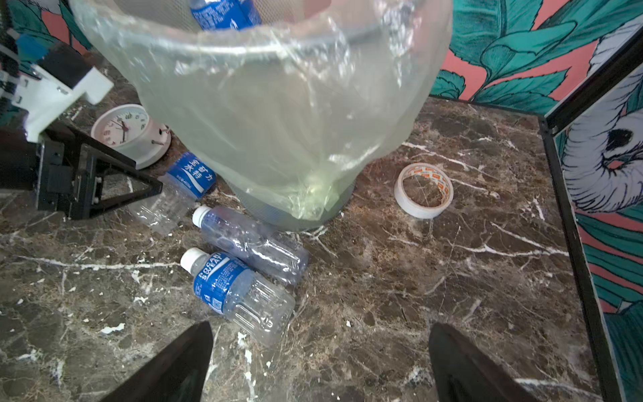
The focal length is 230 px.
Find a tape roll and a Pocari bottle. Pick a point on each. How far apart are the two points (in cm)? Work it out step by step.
Tape roll: pixel (427, 171), depth ≈ 40.5 cm
Pocari bottle: pixel (231, 288), depth ≈ 27.3 cm
Gap in the image plane ≈ 33.8 cm
Depth gap = 40.5 − 27.3 = 13.2 cm
Total distance = √(gap in the image plane² + depth gap²) = √(33.8² + 13.2²) = 36.3 cm
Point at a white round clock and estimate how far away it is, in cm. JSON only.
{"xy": [124, 129], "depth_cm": 41.1}
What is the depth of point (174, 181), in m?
0.345
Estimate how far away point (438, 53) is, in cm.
14.1
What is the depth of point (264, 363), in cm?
29.3
